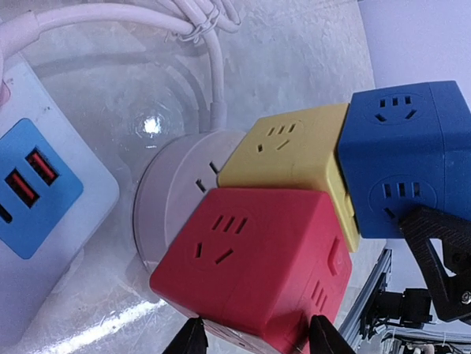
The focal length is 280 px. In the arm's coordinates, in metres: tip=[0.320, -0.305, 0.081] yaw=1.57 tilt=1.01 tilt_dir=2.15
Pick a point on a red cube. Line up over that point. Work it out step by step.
Red cube: pixel (258, 261)
Going straight down, the gripper lands at: (256, 328)
Error right in the image ≈ -0.002 m
Error up in the image ≈ 0.028 m
Image right, in the arm's axes = (cos(yaw), sin(yaw)) = (cos(1.57), sin(1.57)) = (0.001, 1.000)
Image up, in the arm's axes = (-sin(yaw), cos(yaw)) = (-1.000, 0.001)
Move = error right * image right + error up * image up = -0.002 * (0.001, 1.000) + 0.028 * (-1.000, 0.001) = (-0.028, -0.002) m
New position = tip + move = (0.320, -0.305) + (-0.028, -0.002) = (0.292, -0.307) m
Distance to move = sqrt((-0.028)^2 + (-0.002)^2) = 0.028 m
Already lined up (within 0.02 m)? 0.028 >= 0.02, so no
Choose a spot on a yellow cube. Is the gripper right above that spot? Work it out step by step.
Yellow cube: pixel (286, 152)
Going straight down, the gripper lands at: (256, 328)
Error right in the image ≈ 0.033 m
Error up in the image ≈ 0.069 m
Image right, in the arm's axes = (cos(yaw), sin(yaw)) = (cos(1.57), sin(1.57)) = (0.001, 1.000)
Image up, in the arm's axes = (-sin(yaw), cos(yaw)) = (-1.000, 0.001)
Move = error right * image right + error up * image up = 0.033 * (0.001, 1.000) + 0.069 * (-1.000, 0.001) = (-0.069, 0.033) m
New position = tip + move = (0.320, -0.305) + (-0.069, 0.033) = (0.251, -0.272) m
Distance to move = sqrt((-0.069)^2 + 0.033^2) = 0.076 m
Lined up (within 0.02 m)? 0.076 >= 0.02, so no
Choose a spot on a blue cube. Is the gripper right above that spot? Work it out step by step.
Blue cube: pixel (409, 148)
Going straight down, the gripper lands at: (256, 328)
Error right in the image ≈ 0.037 m
Error up in the image ≈ 0.066 m
Image right, in the arm's axes = (cos(yaw), sin(yaw)) = (cos(1.57), sin(1.57)) = (0.001, 1.000)
Image up, in the arm's axes = (-sin(yaw), cos(yaw)) = (-1.000, 0.001)
Move = error right * image right + error up * image up = 0.037 * (0.001, 1.000) + 0.066 * (-1.000, 0.001) = (-0.066, 0.037) m
New position = tip + move = (0.320, -0.305) + (-0.066, 0.037) = (0.254, -0.268) m
Distance to move = sqrt((-0.066)^2 + 0.037^2) = 0.076 m
Lined up (within 0.02 m)? 0.076 >= 0.02, so no
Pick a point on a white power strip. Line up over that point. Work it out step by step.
White power strip: pixel (50, 216)
Going straight down, the gripper lands at: (256, 328)
Error right in the image ≈ -0.056 m
Error up in the image ≈ 0.043 m
Image right, in the arm's axes = (cos(yaw), sin(yaw)) = (cos(1.57), sin(1.57)) = (0.001, 1.000)
Image up, in the arm's axes = (-sin(yaw), cos(yaw)) = (-1.000, 0.001)
Move = error right * image right + error up * image up = -0.056 * (0.001, 1.000) + 0.043 * (-1.000, 0.001) = (-0.043, -0.056) m
New position = tip + move = (0.320, -0.305) + (-0.043, -0.056) = (0.277, -0.361) m
Distance to move = sqrt((-0.043)^2 + (-0.056)^2) = 0.071 m
Already lined up (within 0.02 m)? 0.071 >= 0.02, so no
